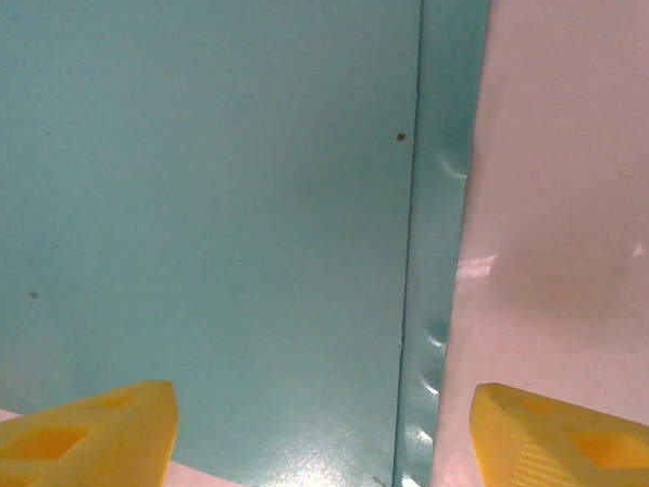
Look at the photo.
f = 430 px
**the depth at the spot at pixel [456, 350]?
A: 2.9 cm
B: 11.5 cm
C: 23.2 cm
D: 5.7 cm**
B

**If I'm looking through this camera, how far away is the folder at [210, 204]?
A: 12.2 cm
B: 7.7 cm
C: 19.4 cm
D: 30.8 cm**
A

**Need the farther of the spot at pixel [177, 445] and the spot at pixel [231, 152] from the camera.
A: the spot at pixel [177, 445]
B: the spot at pixel [231, 152]**
A

**Please tell me the depth of the spot at pixel [249, 41] as seen from the camera.
A: 6.6 cm
B: 3.2 cm
C: 9.6 cm
D: 4.6 cm**
C

**Please compare the spot at pixel [10, 252] and the spot at pixel [210, 63] and say which is nearer to the camera.
A: the spot at pixel [210, 63]
B: the spot at pixel [10, 252]**
A

**Tell me if the spot at pixel [456, 179] is beyond 20 cm from the camera.
A: No
B: Yes**
A

**For the log: distance between the spot at pixel [456, 179] and the folder at [210, 204]?
A: 6.8 cm
B: 3.3 cm**
A

